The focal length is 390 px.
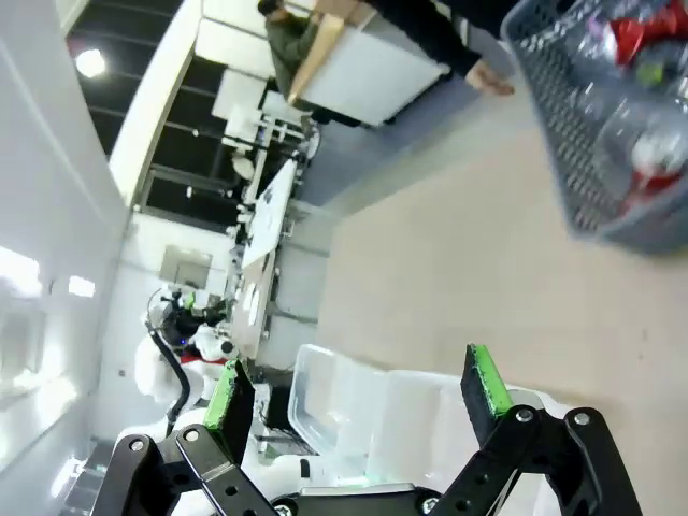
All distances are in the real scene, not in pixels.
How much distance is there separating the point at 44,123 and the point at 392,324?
2.835m

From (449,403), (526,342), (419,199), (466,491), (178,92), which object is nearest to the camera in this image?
(466,491)

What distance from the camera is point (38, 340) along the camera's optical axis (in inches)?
95.94

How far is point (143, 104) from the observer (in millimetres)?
4001

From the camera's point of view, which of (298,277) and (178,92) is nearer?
(298,277)

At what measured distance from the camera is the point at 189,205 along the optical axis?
174.93 inches

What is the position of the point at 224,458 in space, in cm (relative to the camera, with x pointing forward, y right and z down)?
(8.6, -3.0, 4.8)

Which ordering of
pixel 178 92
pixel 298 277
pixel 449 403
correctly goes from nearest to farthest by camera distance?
pixel 449 403, pixel 298 277, pixel 178 92

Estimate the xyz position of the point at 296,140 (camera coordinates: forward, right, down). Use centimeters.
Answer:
(431.6, -56.1, -144.9)

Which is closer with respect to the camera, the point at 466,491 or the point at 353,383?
the point at 466,491

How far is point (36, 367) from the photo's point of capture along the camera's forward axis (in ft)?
7.843

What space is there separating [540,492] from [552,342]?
0.185 meters

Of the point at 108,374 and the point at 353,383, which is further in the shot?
the point at 108,374

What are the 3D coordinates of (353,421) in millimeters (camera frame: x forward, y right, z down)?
(814, 18, 344)

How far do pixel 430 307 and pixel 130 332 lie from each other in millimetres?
4407

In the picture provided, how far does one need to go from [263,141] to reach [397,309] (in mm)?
3834

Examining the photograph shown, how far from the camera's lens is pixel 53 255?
260.5 cm

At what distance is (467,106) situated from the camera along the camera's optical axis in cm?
209.1

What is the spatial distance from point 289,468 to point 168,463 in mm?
935

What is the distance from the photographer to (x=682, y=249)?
284 mm

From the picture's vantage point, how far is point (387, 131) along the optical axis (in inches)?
118.93

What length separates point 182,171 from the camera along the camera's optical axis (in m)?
4.365

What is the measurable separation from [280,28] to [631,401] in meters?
2.735
